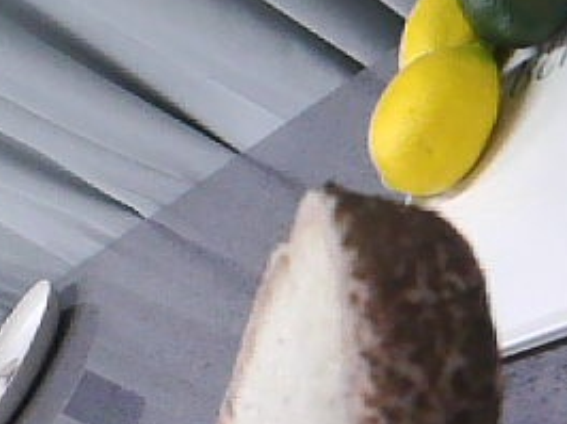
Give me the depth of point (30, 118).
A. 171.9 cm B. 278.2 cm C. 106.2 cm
C
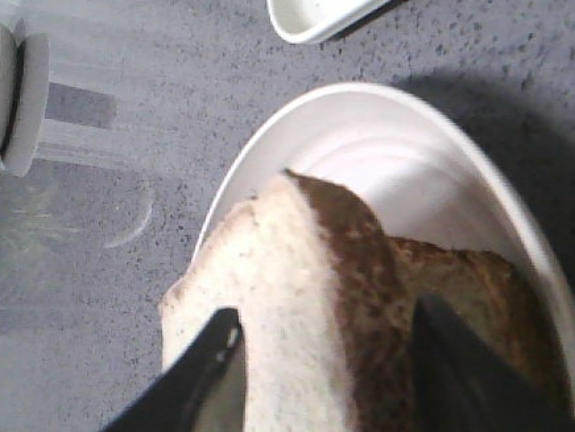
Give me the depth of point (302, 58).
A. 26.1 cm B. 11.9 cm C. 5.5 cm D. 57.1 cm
A
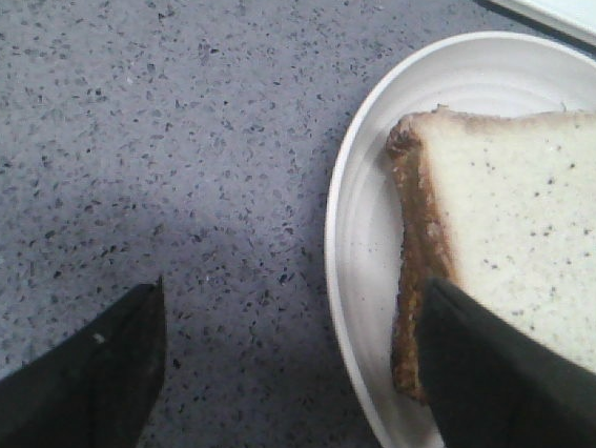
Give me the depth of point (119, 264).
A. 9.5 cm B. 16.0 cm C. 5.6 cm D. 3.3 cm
B
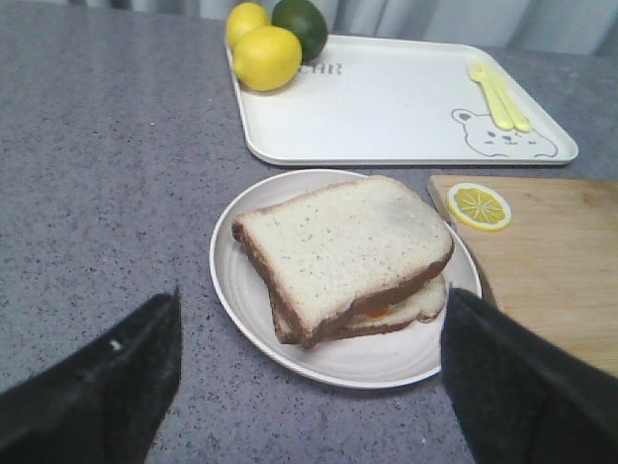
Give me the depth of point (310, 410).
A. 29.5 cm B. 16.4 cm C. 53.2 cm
A
